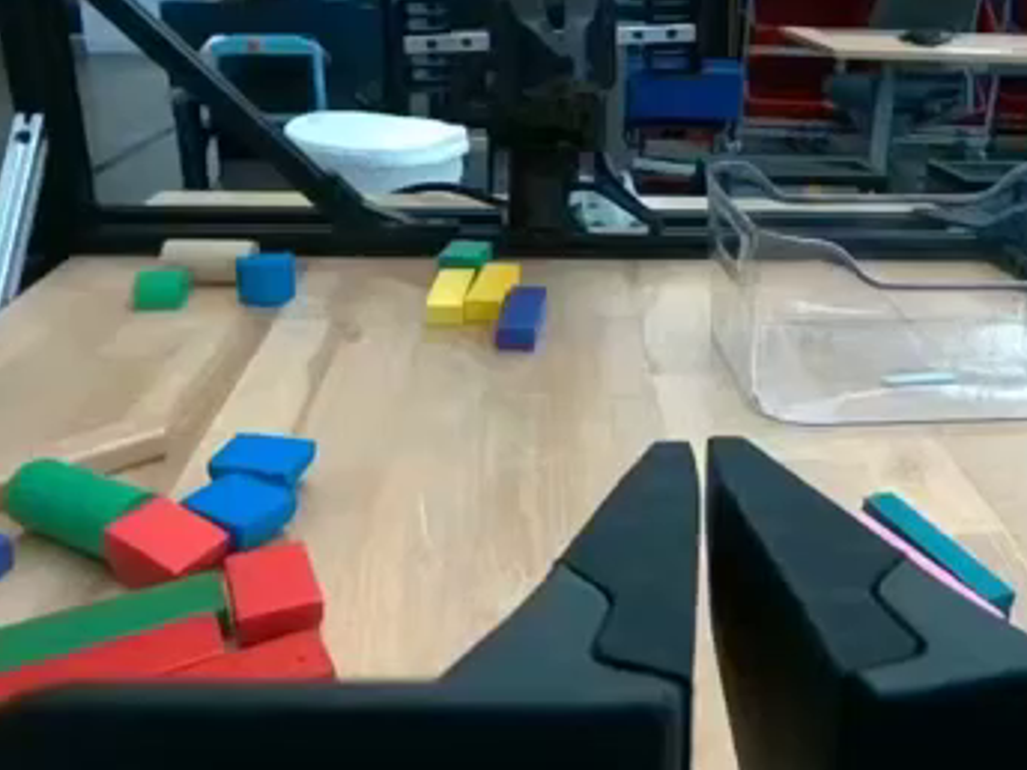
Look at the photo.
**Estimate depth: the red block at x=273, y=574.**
The depth is 14.0 inches.

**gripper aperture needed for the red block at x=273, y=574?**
Just about 1.1 inches.

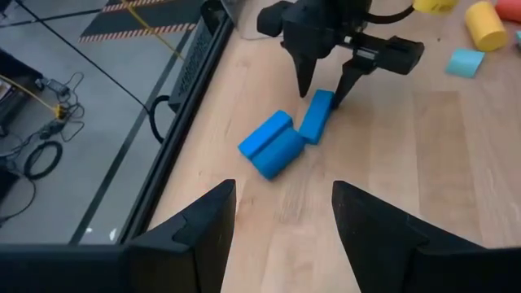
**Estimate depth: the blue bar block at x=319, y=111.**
The depth is 13.0 inches.

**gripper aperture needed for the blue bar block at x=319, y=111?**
Just about 1.0 inches.

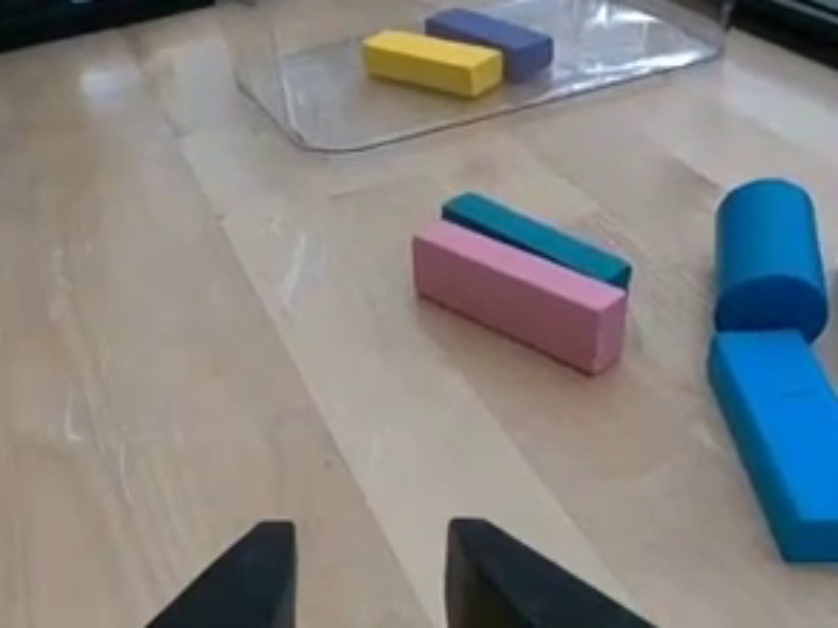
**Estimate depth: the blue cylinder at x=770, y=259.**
The depth is 10.7 inches.

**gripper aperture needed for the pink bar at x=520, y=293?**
Just about 1.0 inches.

